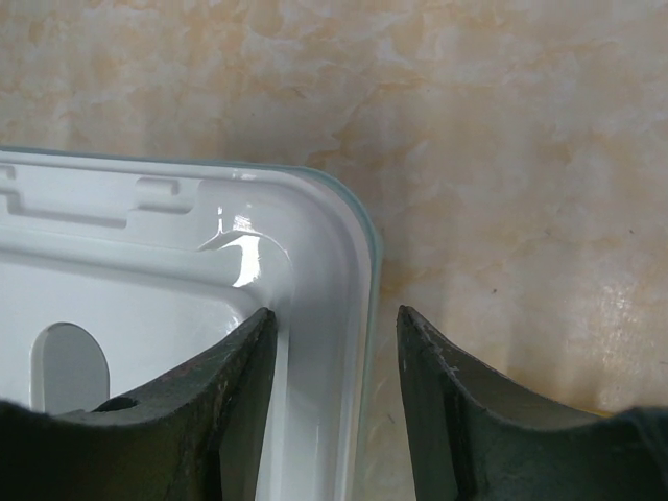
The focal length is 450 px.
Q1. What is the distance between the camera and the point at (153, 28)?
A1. The depth is 329 millimetres.

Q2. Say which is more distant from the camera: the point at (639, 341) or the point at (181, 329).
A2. The point at (639, 341), it's more distant.

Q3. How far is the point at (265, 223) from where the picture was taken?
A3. Somewhere near 146 millimetres.

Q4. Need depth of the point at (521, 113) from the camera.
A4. 258 millimetres, roughly.

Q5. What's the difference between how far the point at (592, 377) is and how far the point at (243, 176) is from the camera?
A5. Approximately 109 millimetres.

